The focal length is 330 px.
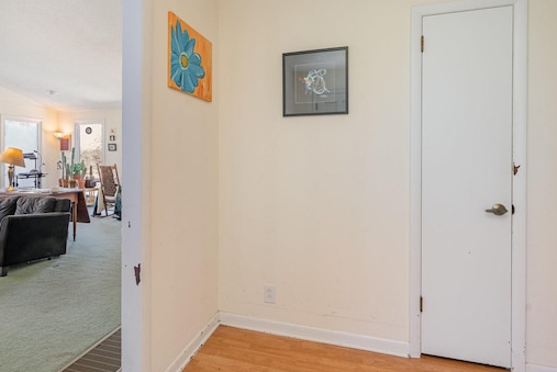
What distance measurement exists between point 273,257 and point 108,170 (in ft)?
17.6

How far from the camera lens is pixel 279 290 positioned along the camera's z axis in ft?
7.64

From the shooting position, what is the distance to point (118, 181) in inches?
256

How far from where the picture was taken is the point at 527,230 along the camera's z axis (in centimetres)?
197

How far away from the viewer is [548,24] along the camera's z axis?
1874 millimetres

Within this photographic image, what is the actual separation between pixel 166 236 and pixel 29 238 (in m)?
2.62

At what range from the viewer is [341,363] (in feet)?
6.63

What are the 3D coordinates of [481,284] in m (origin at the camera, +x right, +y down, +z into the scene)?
(1.18, 0.57, 2.04)

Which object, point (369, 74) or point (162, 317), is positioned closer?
point (162, 317)

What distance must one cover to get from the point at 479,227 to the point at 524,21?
119 centimetres

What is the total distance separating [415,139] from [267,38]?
3.93ft

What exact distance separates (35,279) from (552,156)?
4185 millimetres

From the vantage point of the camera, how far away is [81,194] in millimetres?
4905

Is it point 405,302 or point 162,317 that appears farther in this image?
point 405,302

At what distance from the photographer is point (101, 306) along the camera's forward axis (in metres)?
2.58

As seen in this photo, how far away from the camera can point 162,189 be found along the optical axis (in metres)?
1.68

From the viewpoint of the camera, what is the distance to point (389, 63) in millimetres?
2069

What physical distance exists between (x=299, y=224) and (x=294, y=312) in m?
0.61

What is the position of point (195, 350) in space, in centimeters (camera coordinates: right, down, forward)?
(-53, 103, 206)

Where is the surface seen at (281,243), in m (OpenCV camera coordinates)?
(0.01, 0.39, 2.31)

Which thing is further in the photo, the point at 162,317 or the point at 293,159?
the point at 293,159
